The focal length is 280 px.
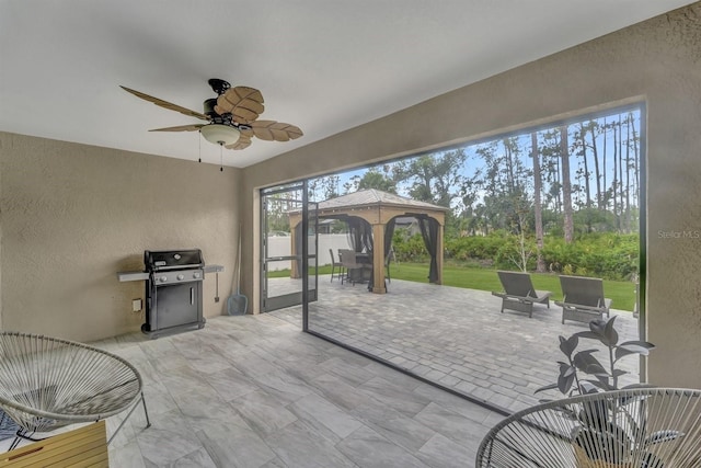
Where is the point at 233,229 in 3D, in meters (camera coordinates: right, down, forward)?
(-2.10, -0.08, 5.12)

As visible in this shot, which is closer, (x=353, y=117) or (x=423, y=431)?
(x=423, y=431)

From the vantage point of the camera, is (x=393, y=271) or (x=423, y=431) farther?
(x=393, y=271)

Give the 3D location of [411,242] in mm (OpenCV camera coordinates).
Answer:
(1119, 161, 5230)

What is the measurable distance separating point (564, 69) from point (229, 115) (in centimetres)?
228

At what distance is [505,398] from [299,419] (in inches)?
70.3

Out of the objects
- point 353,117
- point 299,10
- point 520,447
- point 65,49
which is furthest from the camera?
point 353,117

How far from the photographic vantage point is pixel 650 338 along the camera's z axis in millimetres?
1574

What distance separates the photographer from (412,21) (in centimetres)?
159

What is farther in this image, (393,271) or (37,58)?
(393,271)

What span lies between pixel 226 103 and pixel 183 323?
3514 mm

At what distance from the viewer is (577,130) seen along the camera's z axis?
2.22m

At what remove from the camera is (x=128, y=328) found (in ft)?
13.3

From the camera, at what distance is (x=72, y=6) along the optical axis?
142 centimetres

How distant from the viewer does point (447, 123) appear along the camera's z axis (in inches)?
94.2

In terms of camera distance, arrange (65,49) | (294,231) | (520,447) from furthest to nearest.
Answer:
1. (294,231)
2. (65,49)
3. (520,447)

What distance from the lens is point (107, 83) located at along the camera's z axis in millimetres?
2180

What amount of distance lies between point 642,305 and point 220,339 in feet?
13.7

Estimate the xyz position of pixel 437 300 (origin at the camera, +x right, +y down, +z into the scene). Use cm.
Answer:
(164, 126, 536)

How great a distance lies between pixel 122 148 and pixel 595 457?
5355 millimetres

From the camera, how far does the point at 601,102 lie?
1700 mm

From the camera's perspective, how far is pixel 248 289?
5031mm

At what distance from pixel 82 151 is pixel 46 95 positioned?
5.38ft
